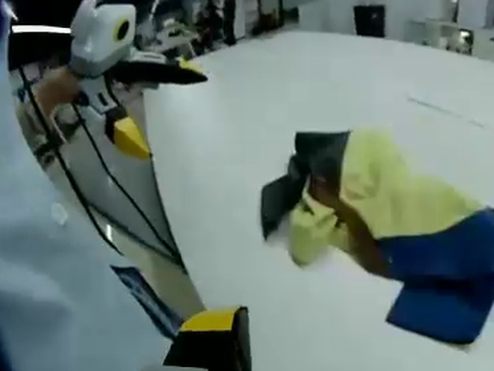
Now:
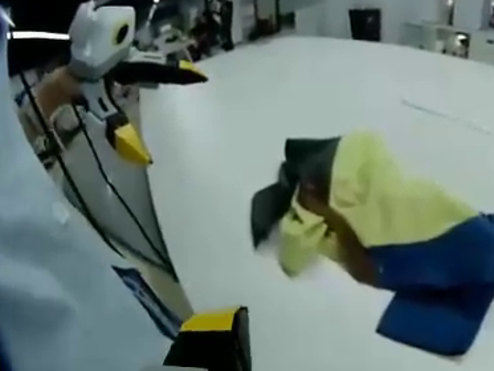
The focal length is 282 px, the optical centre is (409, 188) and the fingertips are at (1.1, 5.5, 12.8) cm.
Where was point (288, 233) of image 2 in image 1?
[298, 225]
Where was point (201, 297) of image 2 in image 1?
[209, 289]
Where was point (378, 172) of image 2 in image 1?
[388, 168]
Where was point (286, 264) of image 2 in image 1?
[297, 254]
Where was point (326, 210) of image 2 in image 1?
[337, 202]
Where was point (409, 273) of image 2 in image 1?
[418, 264]
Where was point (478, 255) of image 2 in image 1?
[485, 247]
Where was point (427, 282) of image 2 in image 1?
[435, 273]
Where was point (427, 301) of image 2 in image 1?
[435, 291]
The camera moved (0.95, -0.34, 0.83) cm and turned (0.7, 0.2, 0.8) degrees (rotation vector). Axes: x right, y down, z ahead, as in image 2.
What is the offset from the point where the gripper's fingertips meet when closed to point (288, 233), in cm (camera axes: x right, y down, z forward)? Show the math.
Match in image 1: (298, 225)
Lens distortion: too large to triangulate
Depth by eye: about 27.8 cm
Right of the camera: about -13.0 cm
Down from the camera: about 4.8 cm
From the fingertips = (right, down, depth) - fingertips = (-13.0, 4.8, 27.8) - (1.1, 5.5, 12.8) = (-14.1, -0.7, 15.0) cm
Would the fingertips close on that exact spot? no
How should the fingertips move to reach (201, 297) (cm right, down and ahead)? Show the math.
Match in image 1: (209, 289)
Lens distortion: too large to triangulate
Depth by eye: about 23.1 cm
Right of the camera: about -22.9 cm
Down from the camera: about 12.0 cm
From the fingertips = (right, down, depth) - fingertips = (-22.9, 12.0, 23.1) - (1.1, 5.5, 12.8) = (-24.0, 6.5, 10.3) cm
Would the fingertips close on that exact spot? no
